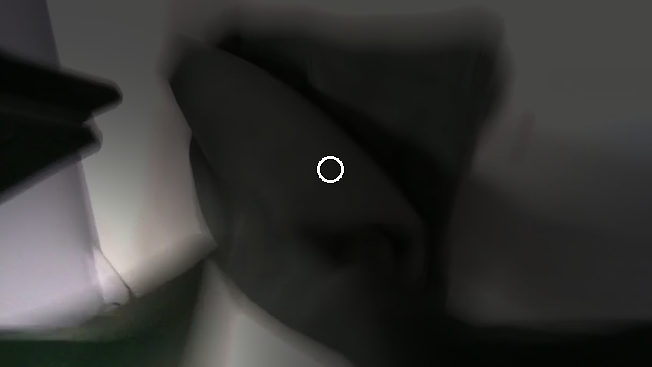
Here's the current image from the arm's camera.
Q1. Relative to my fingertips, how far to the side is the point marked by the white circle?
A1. right: 1.7cm

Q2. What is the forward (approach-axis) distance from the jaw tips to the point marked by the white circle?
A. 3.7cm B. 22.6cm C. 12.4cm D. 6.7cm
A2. D. 6.7cm

